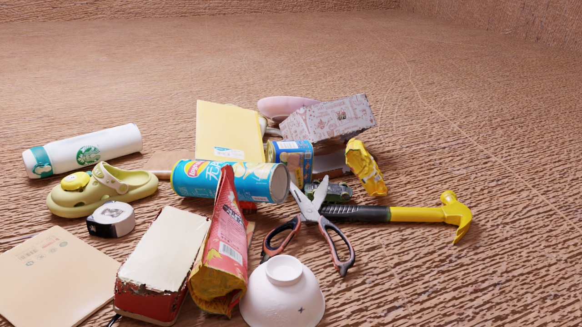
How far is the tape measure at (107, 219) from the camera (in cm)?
69.2
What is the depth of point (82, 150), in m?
0.828
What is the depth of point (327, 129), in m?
0.841
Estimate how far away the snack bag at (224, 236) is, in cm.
60.1
